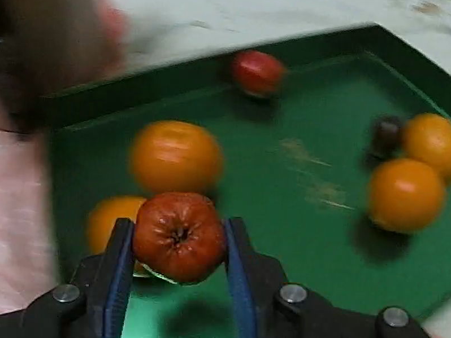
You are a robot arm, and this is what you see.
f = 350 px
Input: Is the small red fruit at (259,73) more than 2 cm in width? Answer in JSON.
Output: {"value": true}
